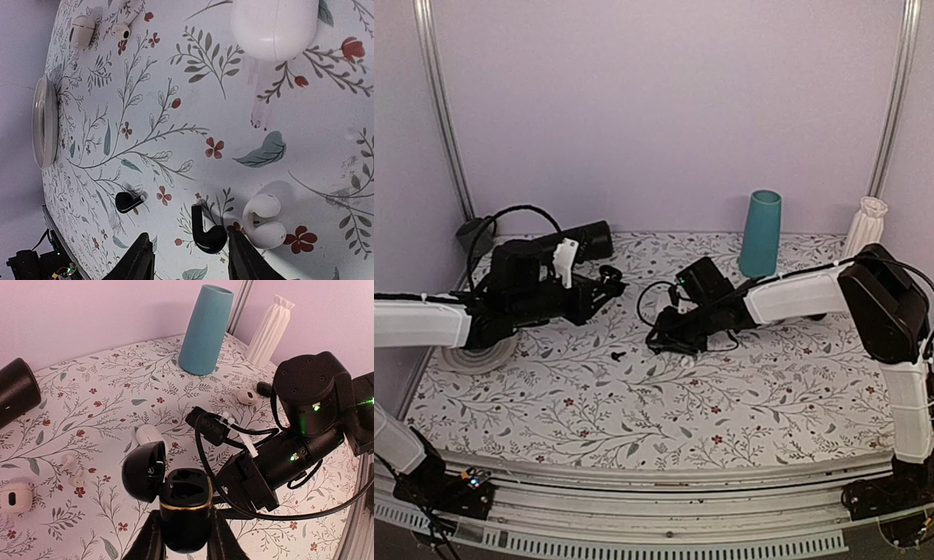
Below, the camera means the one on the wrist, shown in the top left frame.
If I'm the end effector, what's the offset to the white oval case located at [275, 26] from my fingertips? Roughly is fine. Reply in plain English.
Estimate: 3 centimetres right, 10 centimetres up and 1 centimetre forward.
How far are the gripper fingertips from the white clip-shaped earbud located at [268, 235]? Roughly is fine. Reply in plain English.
About 4 centimetres straight-line.
